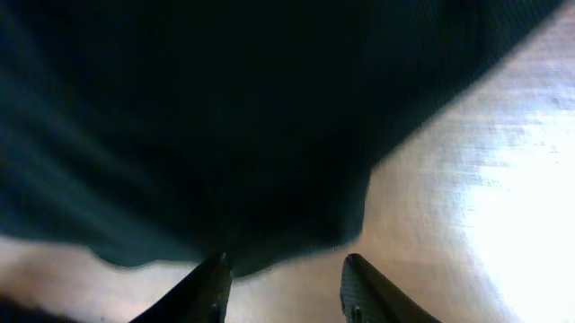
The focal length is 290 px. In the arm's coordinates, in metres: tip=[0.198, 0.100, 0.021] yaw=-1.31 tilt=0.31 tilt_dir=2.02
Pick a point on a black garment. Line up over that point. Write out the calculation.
Black garment: pixel (204, 116)
Where the gripper would land: (304, 217)
Error right in the image ≈ -0.043 m
Error up in the image ≈ 0.038 m
Image right, in the arm's axes = (cos(yaw), sin(yaw)) = (cos(-1.31), sin(-1.31)) = (0.258, -0.966)
Image up, in the arm's axes = (-sin(yaw), cos(yaw)) = (0.966, 0.258)
Move = error right * image right + error up * image up = -0.043 * (0.258, -0.966) + 0.038 * (0.966, 0.258) = (0.026, 0.051) m
Goal = tip + move = (0.198, 0.100) + (0.026, 0.051) = (0.224, 0.151) m
Distance to move = sqrt(0.026^2 + 0.051^2) = 0.057 m
Already lined up (within 0.02 m)? 0.057 >= 0.02, so no
